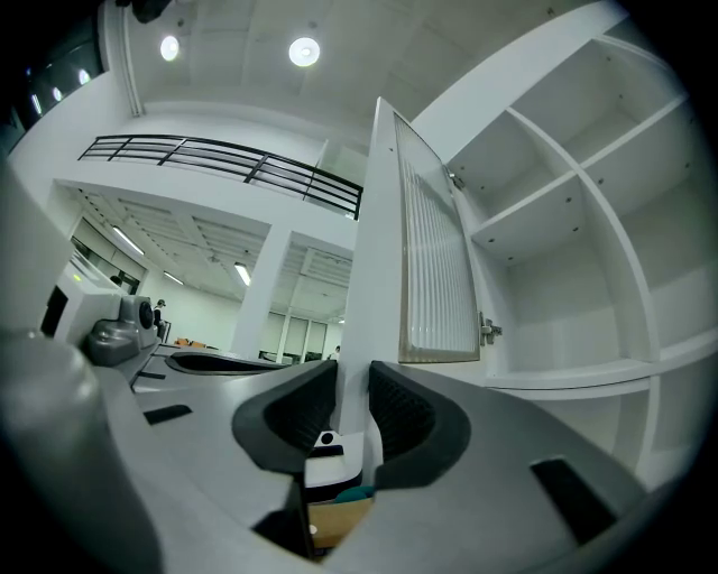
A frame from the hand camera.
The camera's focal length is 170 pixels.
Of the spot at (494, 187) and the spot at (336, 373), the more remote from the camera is the spot at (494, 187).
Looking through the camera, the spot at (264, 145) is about 2.2 m away.
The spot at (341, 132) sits 2.6 m from the camera.
